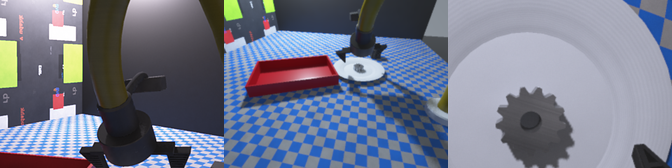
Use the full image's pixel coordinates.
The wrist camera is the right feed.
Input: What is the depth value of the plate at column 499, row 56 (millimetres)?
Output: about 177 millimetres
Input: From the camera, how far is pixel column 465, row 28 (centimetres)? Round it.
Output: about 17 centimetres
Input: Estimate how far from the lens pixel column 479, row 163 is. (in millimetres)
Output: about 176 millimetres
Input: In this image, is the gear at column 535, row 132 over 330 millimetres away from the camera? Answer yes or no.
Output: no
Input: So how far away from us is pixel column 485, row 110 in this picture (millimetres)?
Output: about 176 millimetres
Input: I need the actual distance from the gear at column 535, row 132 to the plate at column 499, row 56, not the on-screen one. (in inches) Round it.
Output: about 2 inches
